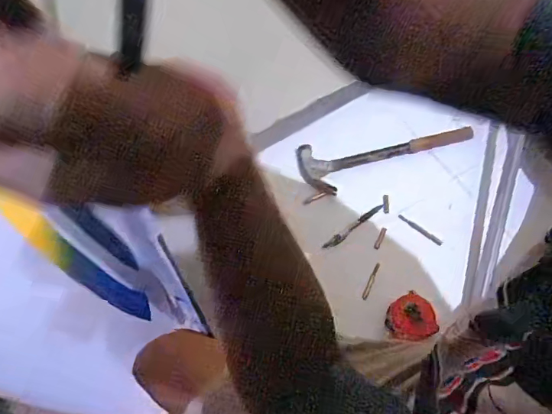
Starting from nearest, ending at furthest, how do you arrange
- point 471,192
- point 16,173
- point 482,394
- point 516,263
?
1. point 16,173
2. point 482,394
3. point 516,263
4. point 471,192

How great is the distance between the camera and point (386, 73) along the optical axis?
32.1 cm

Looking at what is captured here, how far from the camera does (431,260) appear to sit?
76.4cm

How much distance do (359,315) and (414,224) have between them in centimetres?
19.6

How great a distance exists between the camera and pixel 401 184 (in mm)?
817

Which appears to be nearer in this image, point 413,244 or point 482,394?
point 482,394

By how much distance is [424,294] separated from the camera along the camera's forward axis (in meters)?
0.739

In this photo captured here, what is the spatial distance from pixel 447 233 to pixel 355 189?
7.09 inches

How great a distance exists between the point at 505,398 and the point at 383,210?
1.934 feet

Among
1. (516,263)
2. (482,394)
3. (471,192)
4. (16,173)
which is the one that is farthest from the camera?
(471,192)

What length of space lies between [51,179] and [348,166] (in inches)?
28.33

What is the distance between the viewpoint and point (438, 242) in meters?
0.775

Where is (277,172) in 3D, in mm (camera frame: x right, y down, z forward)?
(4, -65, 816)

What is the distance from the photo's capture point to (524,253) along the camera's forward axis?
2.348ft

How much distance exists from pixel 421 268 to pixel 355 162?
0.231 meters

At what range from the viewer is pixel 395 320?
699mm

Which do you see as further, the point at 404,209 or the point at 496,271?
the point at 404,209

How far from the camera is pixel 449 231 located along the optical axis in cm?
77.6

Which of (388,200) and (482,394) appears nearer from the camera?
(482,394)

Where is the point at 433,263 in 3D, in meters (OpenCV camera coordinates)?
(0.274, 0.098, 0.762)

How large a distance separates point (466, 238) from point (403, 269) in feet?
0.414

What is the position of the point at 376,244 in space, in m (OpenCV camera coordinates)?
(0.179, 0.067, 0.778)

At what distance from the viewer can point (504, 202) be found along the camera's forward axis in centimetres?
74.9
